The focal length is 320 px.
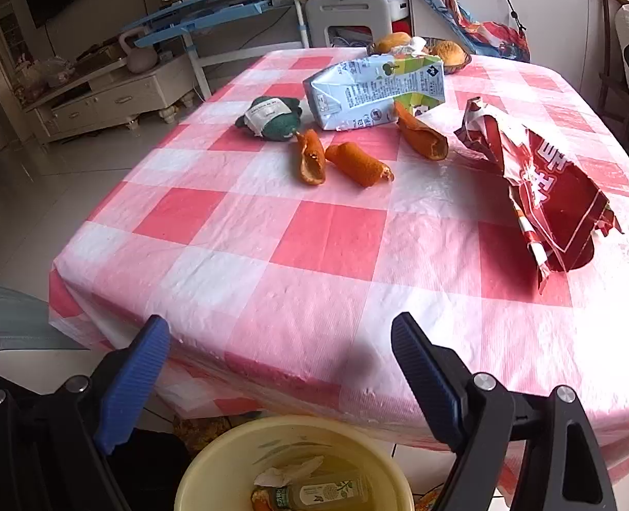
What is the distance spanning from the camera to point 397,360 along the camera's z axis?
10.4 cm

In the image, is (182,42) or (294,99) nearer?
(294,99)

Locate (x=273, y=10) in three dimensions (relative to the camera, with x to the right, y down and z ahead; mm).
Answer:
(-140, -994, 1010)

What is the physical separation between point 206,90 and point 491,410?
1.546m

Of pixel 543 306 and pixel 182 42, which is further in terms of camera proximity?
pixel 182 42

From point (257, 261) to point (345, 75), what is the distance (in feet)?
0.506

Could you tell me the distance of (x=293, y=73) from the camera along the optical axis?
34.3 cm

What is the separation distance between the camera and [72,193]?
1116mm

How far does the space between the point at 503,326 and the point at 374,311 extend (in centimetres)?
5.7

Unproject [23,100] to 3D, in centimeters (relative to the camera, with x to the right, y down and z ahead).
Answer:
(-212.9, -113.7, 140.0)

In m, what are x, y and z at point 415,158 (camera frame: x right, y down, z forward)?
(0.068, -0.063, 0.198)

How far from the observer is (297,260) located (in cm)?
15.4

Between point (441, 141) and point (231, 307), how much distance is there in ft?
0.521

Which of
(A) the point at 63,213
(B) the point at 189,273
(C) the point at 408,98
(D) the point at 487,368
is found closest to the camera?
(D) the point at 487,368

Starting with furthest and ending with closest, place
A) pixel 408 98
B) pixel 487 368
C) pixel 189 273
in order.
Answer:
pixel 408 98
pixel 189 273
pixel 487 368

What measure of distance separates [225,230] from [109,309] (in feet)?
0.280

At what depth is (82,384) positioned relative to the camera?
2.48 inches

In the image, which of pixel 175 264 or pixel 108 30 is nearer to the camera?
pixel 175 264

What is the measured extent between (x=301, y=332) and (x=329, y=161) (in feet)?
0.394

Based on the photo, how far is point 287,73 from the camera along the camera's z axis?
343mm

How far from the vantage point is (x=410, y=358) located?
9.5cm

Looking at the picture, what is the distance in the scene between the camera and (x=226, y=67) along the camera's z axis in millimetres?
1351

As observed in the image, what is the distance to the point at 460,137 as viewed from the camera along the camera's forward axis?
0.598 ft
